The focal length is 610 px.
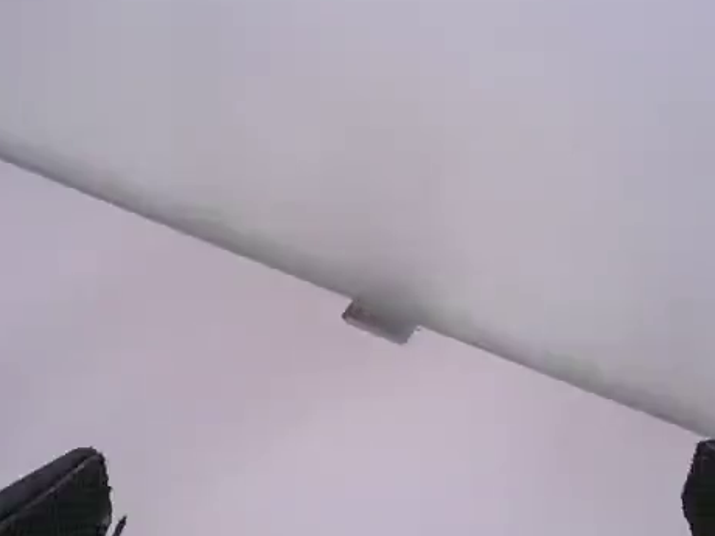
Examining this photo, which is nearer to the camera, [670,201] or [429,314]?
[670,201]

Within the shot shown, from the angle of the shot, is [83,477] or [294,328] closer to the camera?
[83,477]

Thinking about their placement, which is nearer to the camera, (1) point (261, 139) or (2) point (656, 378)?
(2) point (656, 378)

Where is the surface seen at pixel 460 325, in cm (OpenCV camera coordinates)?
(9.8, 5.4, 57.1)

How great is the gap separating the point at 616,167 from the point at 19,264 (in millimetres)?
525

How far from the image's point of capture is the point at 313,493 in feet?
1.385

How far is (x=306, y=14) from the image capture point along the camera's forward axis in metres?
0.474

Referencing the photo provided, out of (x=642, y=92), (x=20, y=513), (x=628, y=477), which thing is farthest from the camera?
(x=628, y=477)

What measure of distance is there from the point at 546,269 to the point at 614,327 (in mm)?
75

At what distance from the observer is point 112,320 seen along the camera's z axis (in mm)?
534

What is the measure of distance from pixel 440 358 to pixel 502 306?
72 mm

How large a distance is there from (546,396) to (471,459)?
0.098m

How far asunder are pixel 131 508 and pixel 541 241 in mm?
353

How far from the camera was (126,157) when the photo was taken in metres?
0.661

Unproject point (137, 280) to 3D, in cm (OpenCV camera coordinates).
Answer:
(-20.3, 1.1, 57.9)

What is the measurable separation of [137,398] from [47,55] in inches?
15.13

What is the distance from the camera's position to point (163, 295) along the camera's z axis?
56.5 cm

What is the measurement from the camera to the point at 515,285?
519mm

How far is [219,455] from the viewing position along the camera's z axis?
439 millimetres

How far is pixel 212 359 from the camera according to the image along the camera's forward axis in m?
0.510

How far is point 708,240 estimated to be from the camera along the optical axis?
42.1cm

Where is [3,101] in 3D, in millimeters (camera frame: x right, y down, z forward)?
(-398, -188, 706)

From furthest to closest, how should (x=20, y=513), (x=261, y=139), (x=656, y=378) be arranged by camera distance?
(x=261, y=139) > (x=656, y=378) > (x=20, y=513)
